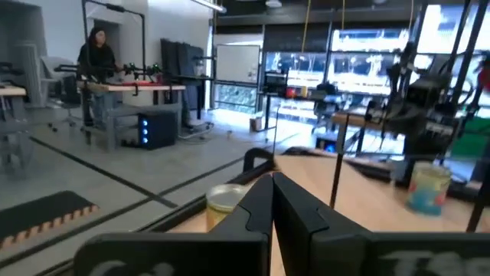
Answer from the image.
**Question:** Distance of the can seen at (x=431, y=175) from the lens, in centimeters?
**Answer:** Roughly 51.1 centimeters

